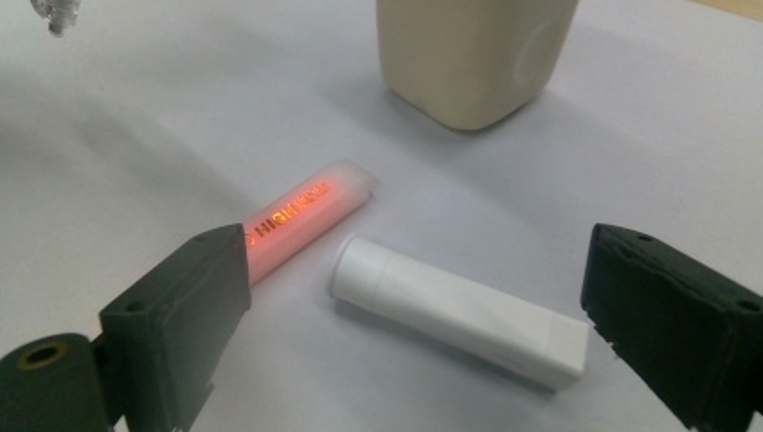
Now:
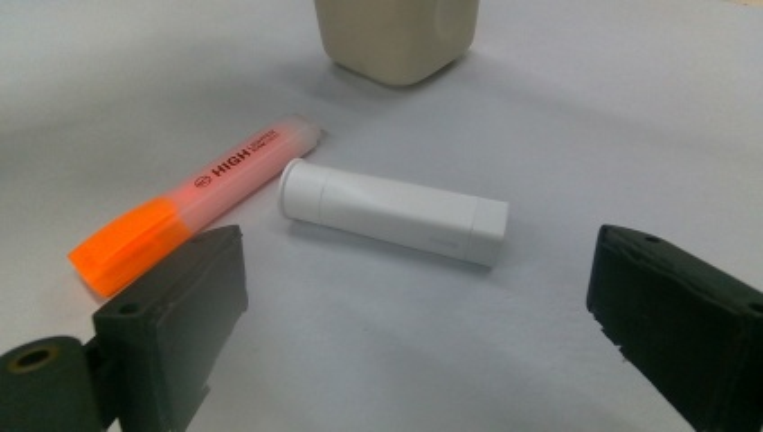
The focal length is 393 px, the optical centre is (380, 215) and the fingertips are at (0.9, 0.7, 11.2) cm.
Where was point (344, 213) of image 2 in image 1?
[400, 309]
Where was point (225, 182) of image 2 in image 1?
[270, 244]
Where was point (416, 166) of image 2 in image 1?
[478, 238]
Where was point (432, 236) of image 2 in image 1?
[497, 352]
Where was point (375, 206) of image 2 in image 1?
[435, 308]
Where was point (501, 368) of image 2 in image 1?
out of view
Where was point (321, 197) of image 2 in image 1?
[377, 288]
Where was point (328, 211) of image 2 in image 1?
[382, 304]
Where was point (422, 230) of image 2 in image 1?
[486, 344]
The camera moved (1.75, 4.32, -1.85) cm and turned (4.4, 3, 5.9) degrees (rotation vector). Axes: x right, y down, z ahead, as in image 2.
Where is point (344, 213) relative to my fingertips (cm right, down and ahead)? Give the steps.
In image 1: (400, 309)
Lens distortion: small
With the camera's turn undone = (400, 309) rotated by (-4.4, -3, -5.9) degrees = (391, 340)
Parallax in y = 340 - 213 = 127 px
Pixels from centre = 340 - 215 = 125 px
Depth = (focal length * move down - pixels from centre * move ahead) / parallax = (393 * 4.32 - 125 * (-1.85)) / 127 = (1697.76 - (-231.25)) / 127 = 1929.01 / 127 = 15.2 cm
Right of the camera = (x - centre x) * depth / focal length = (344 - 380) * 15.2 / 393 = -1.4 cm
Down from the camera = (y - centre y) * depth / focal length = (213 - 215) * 15.2 / 393 = -0.1 cm
From the fingertips = (right, down, depth) - fingertips = (-1.4, -0.1, 15.2) - (0.9, 0.7, 11.2) = (-2.3, -0.8, 4.0) cm
Is that point where the fingertips would close? no
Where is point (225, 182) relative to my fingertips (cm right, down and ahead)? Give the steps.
In image 1: (270, 244)
Lens distortion: small
With the camera's turn undone = (270, 244) rotated by (-4.4, -3, -5.9) degrees = (252, 288)
Parallax in y = 288 - 182 = 106 px
Pixels from centre = 288 - 215 = 73 px
Depth = (focal length * move down - pixels from centre * move ahead) / parallax = (393 * 4.32 - 73 * (-1.85)) / 106 = (1697.76 - (-135.05)) / 106 = 1832.81 / 106 = 17.3 cm
Right of the camera = (x - centre x) * depth / focal length = (225 - 380) * 17.3 / 393 = -6.8 cm
Down from the camera = (y - centre y) * depth / focal length = (182 - 215) * 17.3 / 393 = -1.5 cm
From the fingertips = (right, down, depth) - fingertips = (-6.8, -1.5, 17.3) - (0.9, 0.7, 11.2) = (-7.7, -2.2, 6.1) cm
Is that point where the fingertips would close? no
